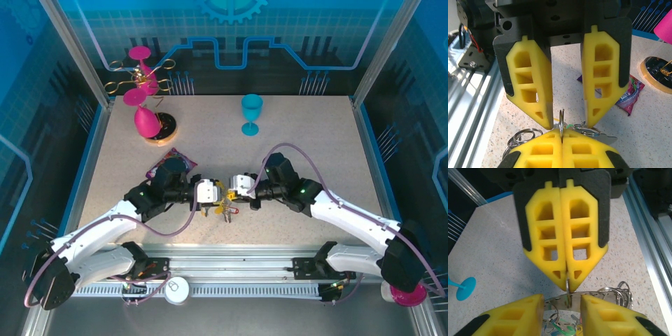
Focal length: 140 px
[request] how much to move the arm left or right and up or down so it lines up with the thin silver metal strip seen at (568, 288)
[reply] Right by 0.1 in and up by 0.5 in.
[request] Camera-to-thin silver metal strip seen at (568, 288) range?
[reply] About 3.3 in.
